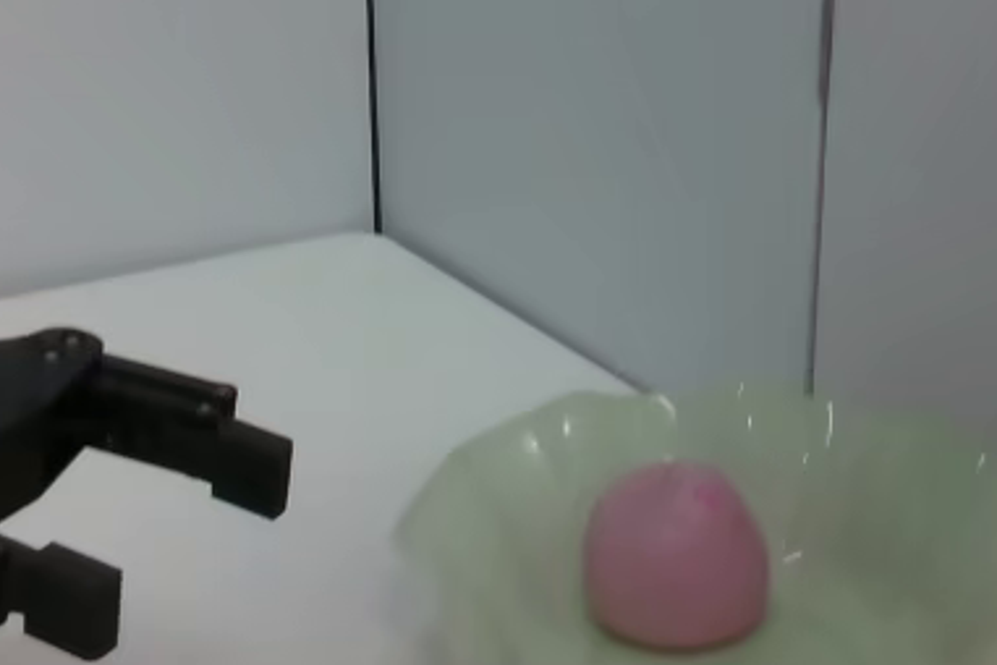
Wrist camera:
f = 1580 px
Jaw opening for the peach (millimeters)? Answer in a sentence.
I'd estimate 64 millimetres.
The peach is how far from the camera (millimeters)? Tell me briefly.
Somewhere near 529 millimetres.
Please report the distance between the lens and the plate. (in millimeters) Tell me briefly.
Looks like 548 millimetres.
